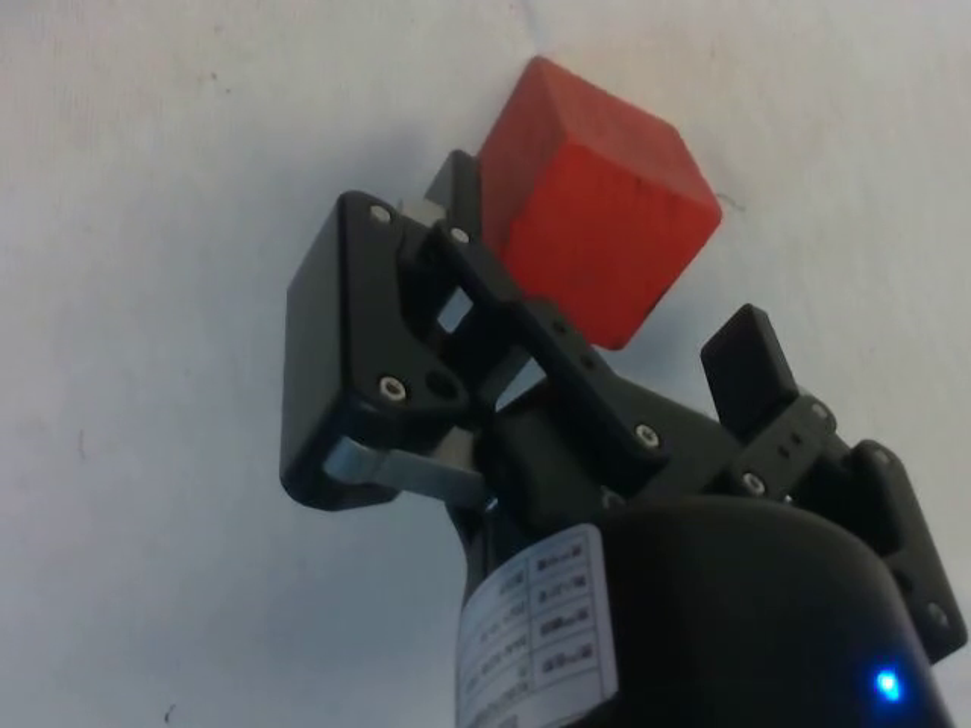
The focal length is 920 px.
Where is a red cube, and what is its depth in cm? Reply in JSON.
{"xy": [601, 208], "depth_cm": 22.3}
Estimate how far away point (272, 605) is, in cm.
39.0
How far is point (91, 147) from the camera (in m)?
0.25
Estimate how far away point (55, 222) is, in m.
0.26
